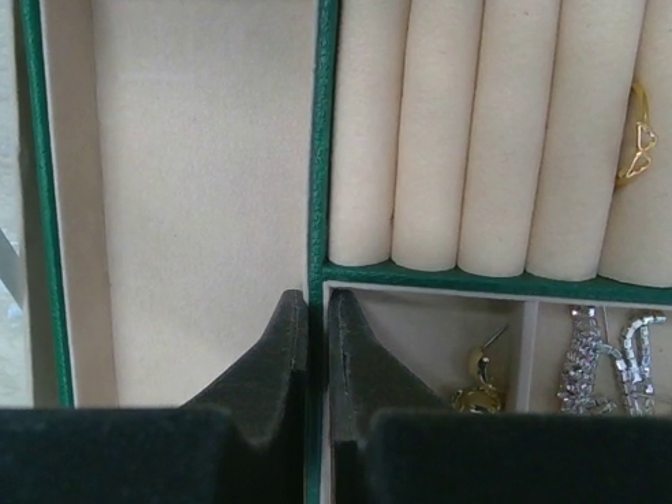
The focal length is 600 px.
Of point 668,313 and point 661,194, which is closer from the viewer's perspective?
point 661,194

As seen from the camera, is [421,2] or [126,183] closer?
[421,2]

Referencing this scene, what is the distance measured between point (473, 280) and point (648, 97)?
5.2 cm

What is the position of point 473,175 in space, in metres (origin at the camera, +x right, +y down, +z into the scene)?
(0.030, -0.017, 0.130)

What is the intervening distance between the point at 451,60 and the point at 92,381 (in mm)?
120

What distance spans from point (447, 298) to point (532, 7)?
7.0cm

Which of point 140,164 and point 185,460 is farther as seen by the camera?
point 140,164

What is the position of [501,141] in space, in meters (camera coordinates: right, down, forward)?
(0.035, -0.023, 0.126)

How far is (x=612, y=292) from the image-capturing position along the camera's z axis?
128 mm

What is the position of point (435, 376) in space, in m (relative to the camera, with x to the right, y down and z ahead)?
(0.026, 0.032, 0.155)

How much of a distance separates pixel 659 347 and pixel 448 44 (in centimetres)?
9.3

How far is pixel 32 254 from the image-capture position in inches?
5.55

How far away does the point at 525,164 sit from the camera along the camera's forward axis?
0.417ft

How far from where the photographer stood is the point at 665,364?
15.2cm

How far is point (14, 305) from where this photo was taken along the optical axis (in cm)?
24.0

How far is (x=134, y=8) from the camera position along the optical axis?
13.8cm

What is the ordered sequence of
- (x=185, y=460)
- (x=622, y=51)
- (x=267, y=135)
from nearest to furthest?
(x=185, y=460)
(x=622, y=51)
(x=267, y=135)

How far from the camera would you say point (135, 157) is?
0.148 meters

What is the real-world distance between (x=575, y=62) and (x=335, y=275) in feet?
0.220

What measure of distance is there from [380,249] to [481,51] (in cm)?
4.8

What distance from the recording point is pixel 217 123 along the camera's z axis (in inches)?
5.67

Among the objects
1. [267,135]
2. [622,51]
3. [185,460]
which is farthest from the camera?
[267,135]

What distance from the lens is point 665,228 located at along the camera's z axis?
5.01 inches
